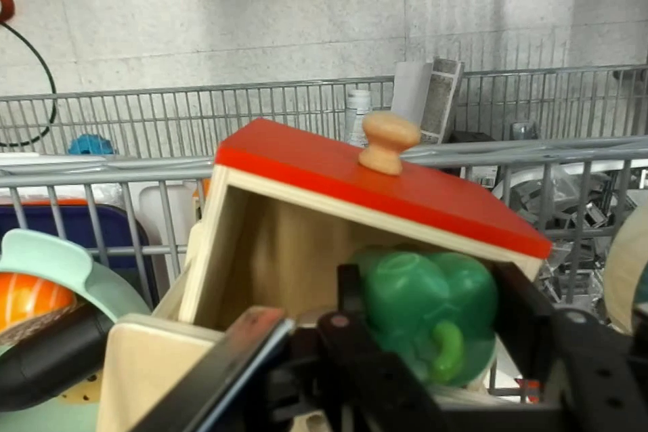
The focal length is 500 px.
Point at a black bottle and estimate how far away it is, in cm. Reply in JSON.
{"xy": [38, 369], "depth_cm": 23.6}
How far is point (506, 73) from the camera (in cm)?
79.1
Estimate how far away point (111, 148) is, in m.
0.920
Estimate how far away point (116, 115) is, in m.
0.897
